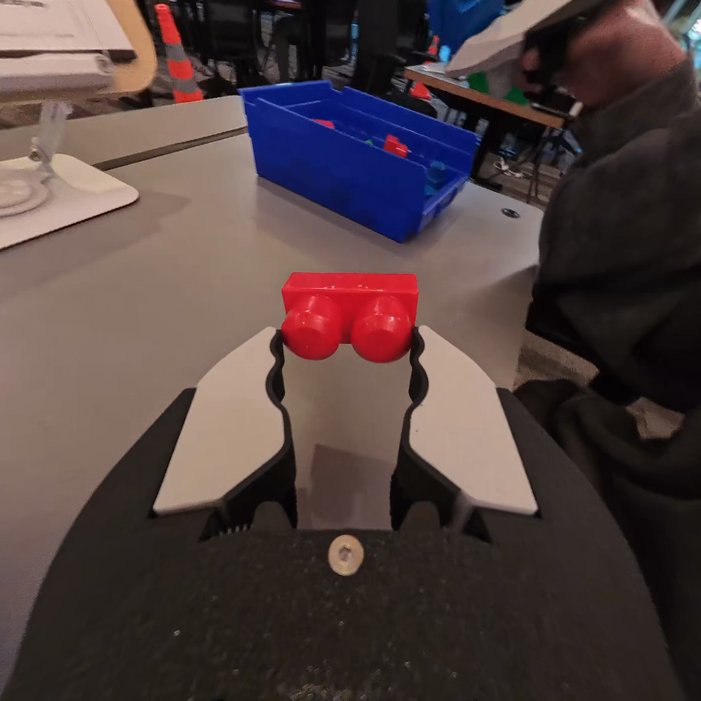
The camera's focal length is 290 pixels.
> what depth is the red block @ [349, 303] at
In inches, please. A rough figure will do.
5
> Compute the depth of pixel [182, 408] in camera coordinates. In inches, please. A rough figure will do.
3
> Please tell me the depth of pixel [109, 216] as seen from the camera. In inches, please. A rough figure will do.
13
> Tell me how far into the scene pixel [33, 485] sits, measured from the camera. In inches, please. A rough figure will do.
7
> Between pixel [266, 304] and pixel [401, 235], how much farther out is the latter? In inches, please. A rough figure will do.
4
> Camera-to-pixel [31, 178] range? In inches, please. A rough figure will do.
14
